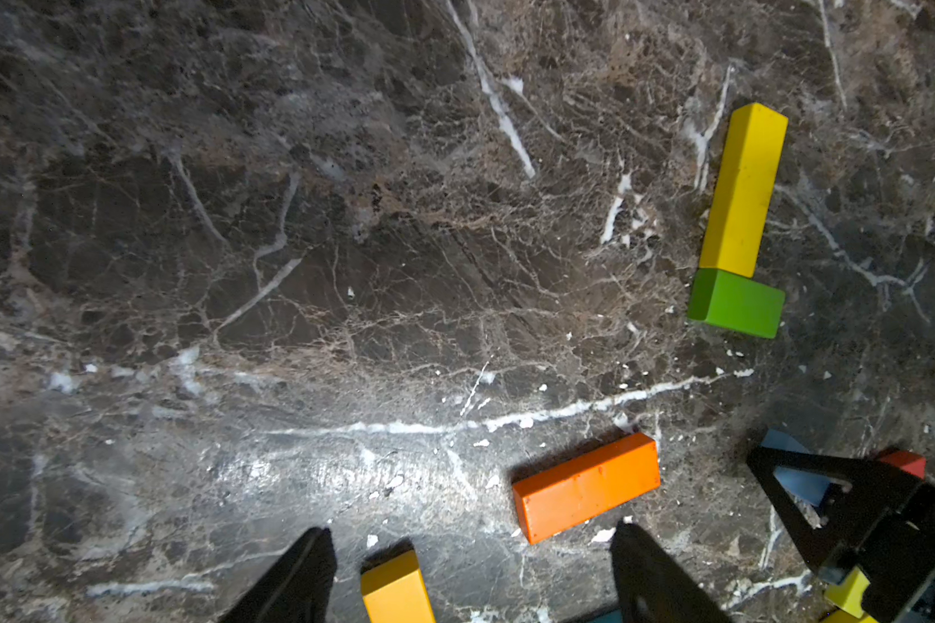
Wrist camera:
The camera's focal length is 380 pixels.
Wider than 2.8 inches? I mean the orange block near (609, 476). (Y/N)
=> N
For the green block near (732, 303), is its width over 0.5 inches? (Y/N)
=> Y
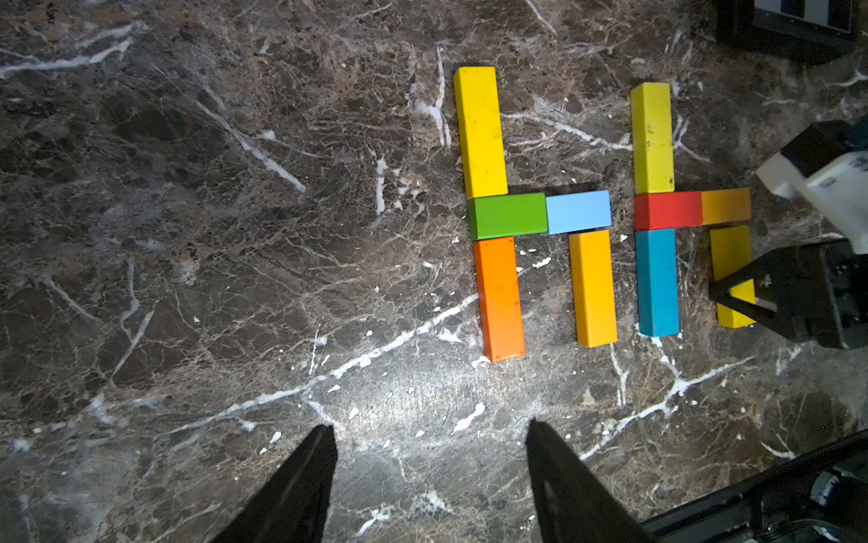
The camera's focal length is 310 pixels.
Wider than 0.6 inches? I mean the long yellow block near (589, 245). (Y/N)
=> Y
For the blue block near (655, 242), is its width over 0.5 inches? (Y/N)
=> Y
